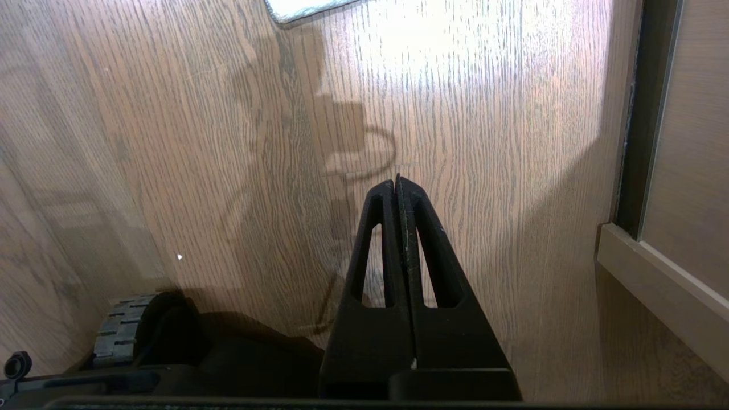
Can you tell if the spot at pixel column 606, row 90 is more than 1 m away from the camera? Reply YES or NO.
NO

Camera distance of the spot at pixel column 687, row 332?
0.359 m

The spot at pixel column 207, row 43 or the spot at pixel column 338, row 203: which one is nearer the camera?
the spot at pixel column 207, row 43

